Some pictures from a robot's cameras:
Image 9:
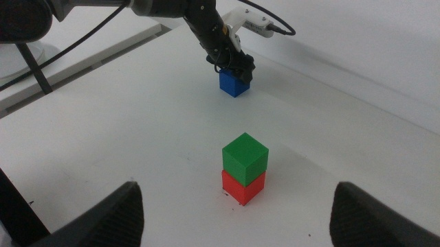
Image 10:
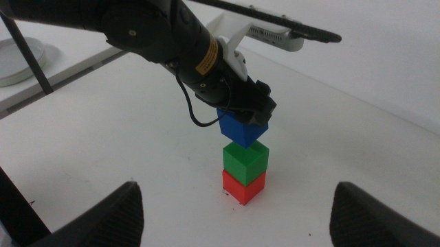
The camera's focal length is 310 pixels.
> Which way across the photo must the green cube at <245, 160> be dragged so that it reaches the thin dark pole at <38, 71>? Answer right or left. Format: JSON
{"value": "left"}
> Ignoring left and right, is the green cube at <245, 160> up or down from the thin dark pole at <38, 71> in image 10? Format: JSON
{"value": "down"}
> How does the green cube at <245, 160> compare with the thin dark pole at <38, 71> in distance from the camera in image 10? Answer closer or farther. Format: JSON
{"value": "closer"}
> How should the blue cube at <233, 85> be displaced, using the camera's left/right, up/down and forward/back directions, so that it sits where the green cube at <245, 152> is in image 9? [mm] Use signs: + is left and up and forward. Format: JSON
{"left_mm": -10, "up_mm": -123, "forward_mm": -212}
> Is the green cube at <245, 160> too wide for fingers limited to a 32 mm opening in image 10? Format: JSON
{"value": true}
